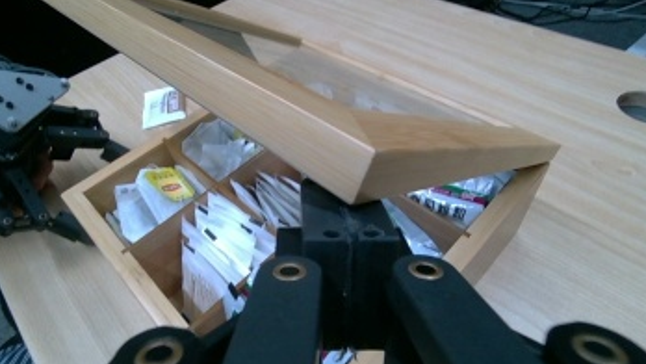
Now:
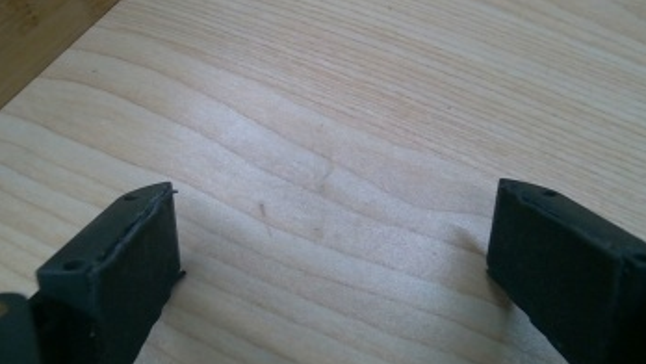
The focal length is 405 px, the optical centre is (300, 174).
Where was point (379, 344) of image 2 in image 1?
out of view
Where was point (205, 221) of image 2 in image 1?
out of view
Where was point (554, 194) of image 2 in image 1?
on the gripper
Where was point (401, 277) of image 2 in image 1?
out of view
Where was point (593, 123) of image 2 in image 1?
out of view
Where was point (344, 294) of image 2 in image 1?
out of view
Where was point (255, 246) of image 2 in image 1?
out of view
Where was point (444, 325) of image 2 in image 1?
out of view
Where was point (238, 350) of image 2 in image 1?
out of view
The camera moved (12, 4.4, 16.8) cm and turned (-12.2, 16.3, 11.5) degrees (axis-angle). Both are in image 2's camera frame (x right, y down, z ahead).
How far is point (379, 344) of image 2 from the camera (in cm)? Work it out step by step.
Match in image 1: out of view, so can't triangulate
Estimated depth: about 9.2 cm
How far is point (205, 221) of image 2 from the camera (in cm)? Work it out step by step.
Match in image 1: out of view, so can't triangulate
Estimated depth: about 10.7 cm
